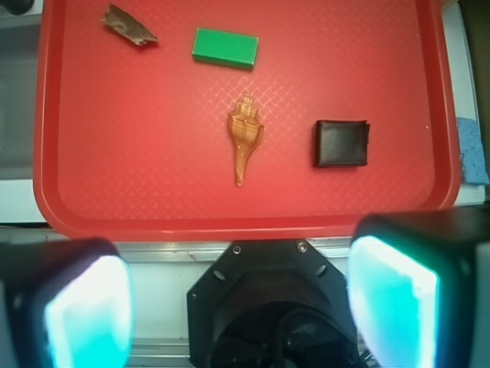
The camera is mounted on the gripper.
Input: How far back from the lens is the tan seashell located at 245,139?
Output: 27.5 cm.
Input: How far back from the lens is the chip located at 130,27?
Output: 29.0 cm.
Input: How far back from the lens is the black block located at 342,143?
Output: 27.3 cm.
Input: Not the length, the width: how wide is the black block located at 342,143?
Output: 4.7 cm.
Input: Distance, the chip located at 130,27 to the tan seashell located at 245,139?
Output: 15.8 cm.
